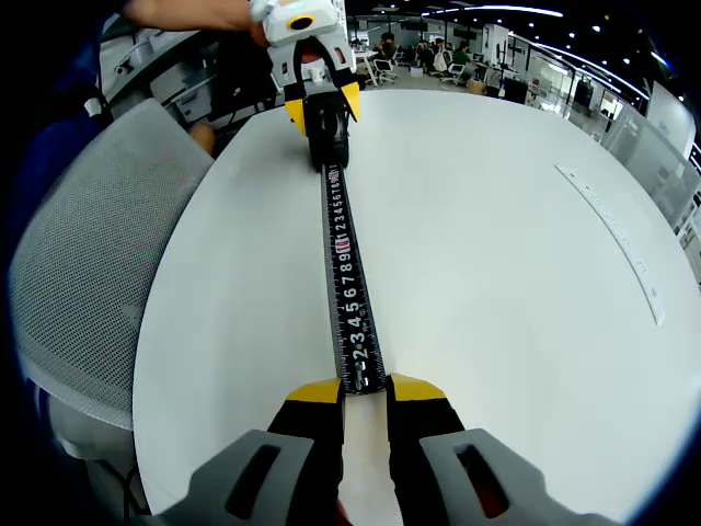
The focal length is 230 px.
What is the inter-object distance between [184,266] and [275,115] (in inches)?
17.38

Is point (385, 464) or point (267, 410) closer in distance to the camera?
point (385, 464)

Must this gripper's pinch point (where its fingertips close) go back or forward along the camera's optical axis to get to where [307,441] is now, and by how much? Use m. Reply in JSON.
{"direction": "back", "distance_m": 0.070}

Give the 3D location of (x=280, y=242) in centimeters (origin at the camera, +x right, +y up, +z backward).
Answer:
(-6.8, 2.4, -19.5)

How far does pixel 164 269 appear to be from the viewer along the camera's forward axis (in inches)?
7.67

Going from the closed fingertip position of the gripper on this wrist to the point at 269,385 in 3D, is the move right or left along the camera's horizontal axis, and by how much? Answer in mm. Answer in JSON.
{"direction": "left", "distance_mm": 61}

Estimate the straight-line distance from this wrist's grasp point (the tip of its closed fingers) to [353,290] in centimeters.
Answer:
5.3

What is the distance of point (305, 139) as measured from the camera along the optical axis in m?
0.319

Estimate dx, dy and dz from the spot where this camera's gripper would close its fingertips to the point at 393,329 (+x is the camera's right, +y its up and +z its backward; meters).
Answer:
(0.018, 0.024, -0.019)

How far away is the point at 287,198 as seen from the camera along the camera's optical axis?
23.0 cm

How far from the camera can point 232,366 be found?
0.136m

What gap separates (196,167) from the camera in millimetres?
309

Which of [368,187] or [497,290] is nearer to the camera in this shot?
[497,290]

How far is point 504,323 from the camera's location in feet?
0.450

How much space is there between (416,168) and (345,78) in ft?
0.448

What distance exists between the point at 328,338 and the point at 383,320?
0.125ft

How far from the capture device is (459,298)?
5.98 inches

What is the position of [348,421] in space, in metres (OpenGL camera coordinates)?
(-0.006, -0.087, -0.114)

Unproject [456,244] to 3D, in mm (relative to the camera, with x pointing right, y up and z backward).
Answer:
(80, 20, -178)

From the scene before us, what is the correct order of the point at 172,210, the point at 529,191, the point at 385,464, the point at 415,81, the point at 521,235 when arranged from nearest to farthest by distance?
1. the point at 385,464
2. the point at 521,235
3. the point at 529,191
4. the point at 172,210
5. the point at 415,81

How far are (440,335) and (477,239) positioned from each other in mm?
93

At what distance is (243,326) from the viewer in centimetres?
15.3

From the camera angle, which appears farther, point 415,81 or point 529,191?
point 415,81

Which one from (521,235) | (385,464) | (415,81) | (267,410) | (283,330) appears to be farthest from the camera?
(415,81)

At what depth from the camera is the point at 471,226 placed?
18.9cm

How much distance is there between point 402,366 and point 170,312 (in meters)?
0.207

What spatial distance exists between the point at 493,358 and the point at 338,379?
0.100 m
